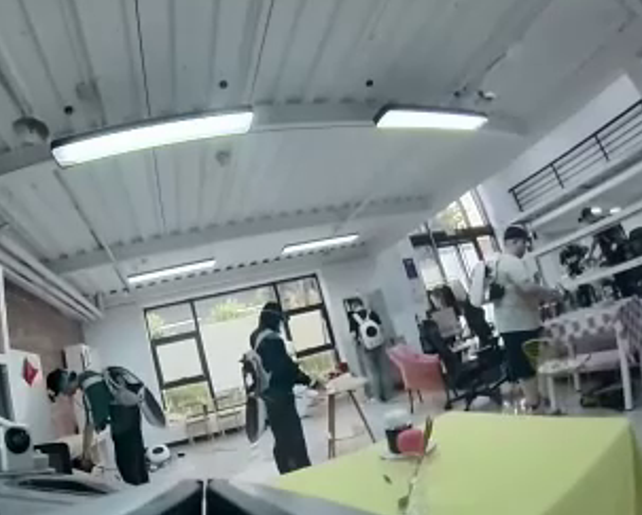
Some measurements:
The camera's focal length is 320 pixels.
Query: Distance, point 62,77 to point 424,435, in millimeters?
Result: The actual distance between point 62,77 and point 424,435 is close to 2225 millimeters.
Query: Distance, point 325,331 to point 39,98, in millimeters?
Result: The actual distance between point 325,331 and point 39,98 is close to 4484 millimeters.
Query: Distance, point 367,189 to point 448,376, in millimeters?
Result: The actual distance between point 367,189 and point 448,376 is close to 2426 millimeters.
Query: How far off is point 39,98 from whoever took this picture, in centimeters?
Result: The depth of point 39,98 is 133.7 centimeters.
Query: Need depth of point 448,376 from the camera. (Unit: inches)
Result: In this image, the depth of point 448,376 is roughly 136.3 inches.
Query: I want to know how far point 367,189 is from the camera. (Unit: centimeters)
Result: The distance between the lens and point 367,189 is 437.6 centimeters.
